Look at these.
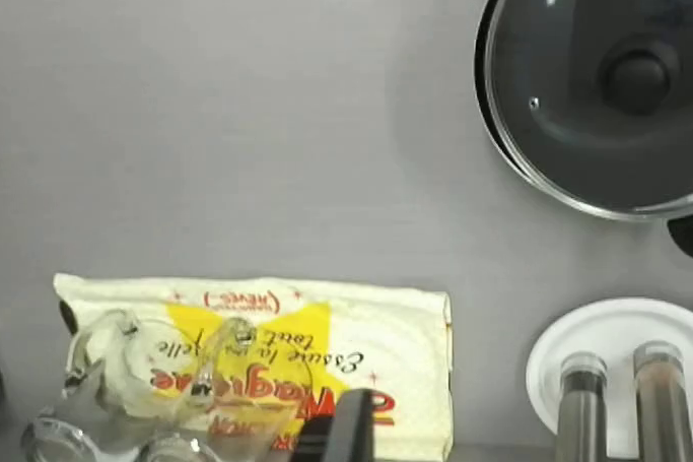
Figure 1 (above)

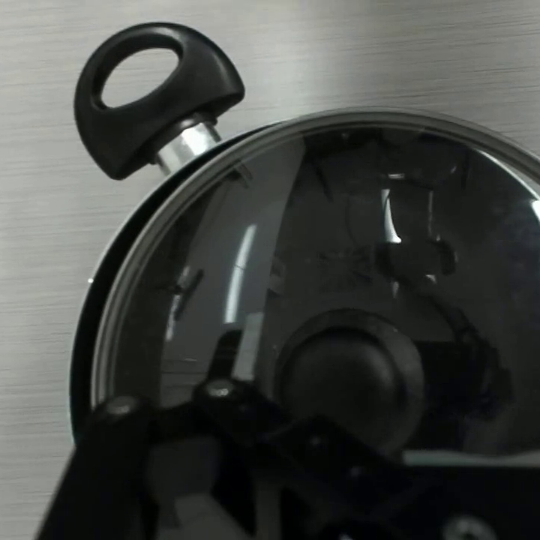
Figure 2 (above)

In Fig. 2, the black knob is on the left.
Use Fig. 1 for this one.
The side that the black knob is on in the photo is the right.
